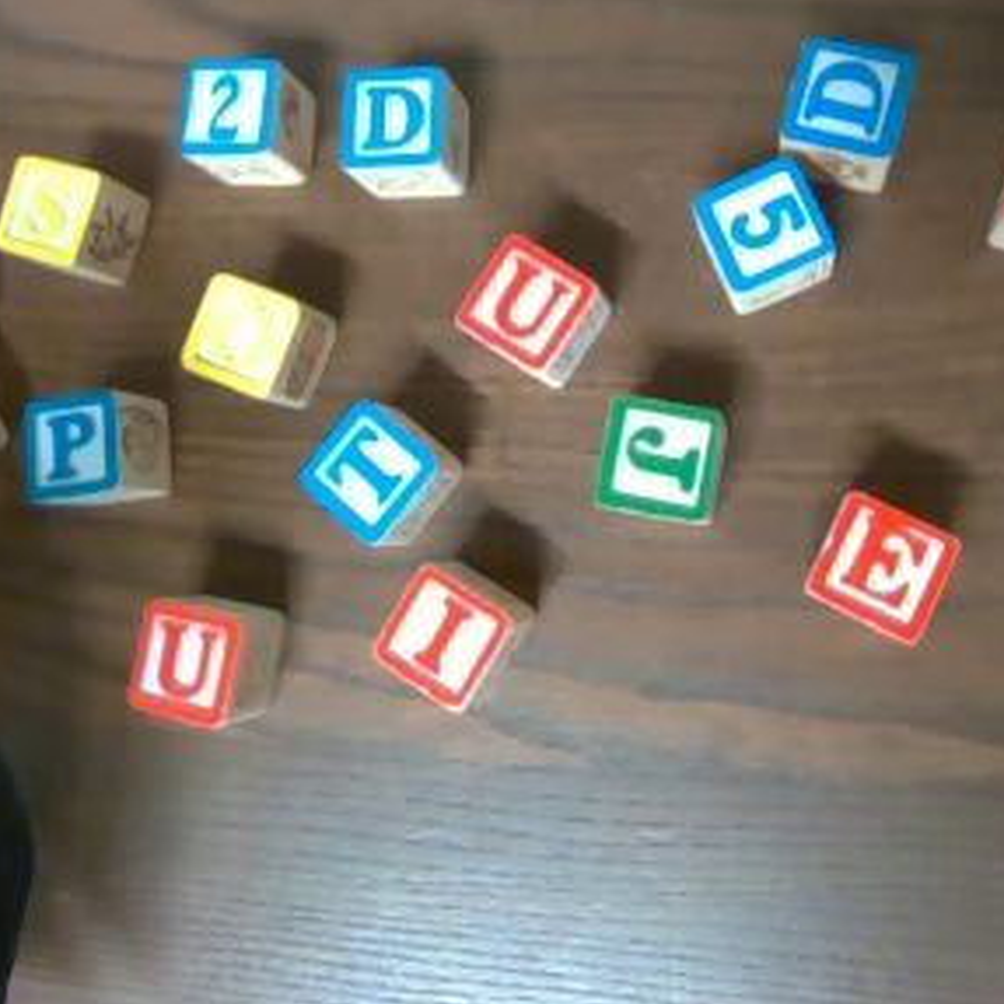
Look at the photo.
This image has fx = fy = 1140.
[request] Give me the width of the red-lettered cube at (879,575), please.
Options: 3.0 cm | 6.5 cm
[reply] 3.0 cm
